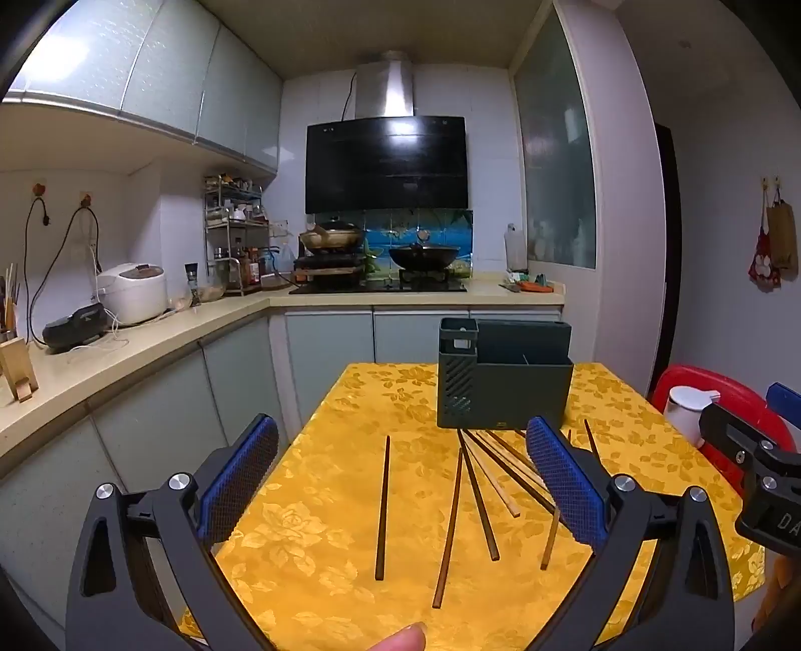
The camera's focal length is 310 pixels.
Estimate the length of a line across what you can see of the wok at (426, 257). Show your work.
True size ≈ 28.4 cm
Edge pixels: (390, 255), (454, 260)
Apparent size = √((454 - 390)² + (260 - 255)²) = 64 px
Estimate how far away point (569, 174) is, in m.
0.94
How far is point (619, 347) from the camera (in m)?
0.86
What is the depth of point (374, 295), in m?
1.15
